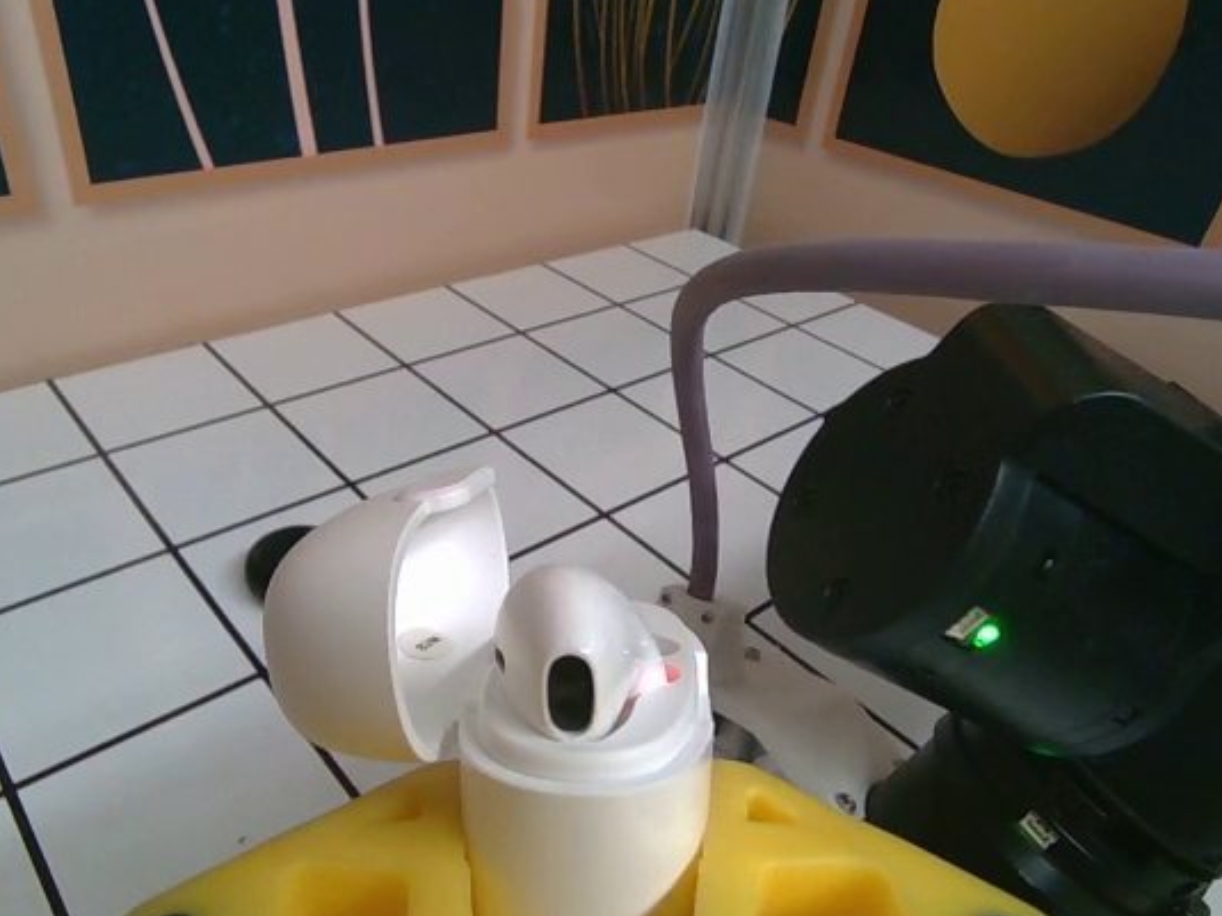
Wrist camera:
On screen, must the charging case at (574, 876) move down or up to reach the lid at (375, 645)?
up
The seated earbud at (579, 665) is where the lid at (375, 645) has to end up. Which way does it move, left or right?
right
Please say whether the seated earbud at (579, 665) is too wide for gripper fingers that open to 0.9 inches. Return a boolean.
False
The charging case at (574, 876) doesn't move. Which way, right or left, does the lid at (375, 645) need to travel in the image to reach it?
right
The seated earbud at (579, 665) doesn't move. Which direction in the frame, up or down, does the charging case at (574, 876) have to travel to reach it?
up
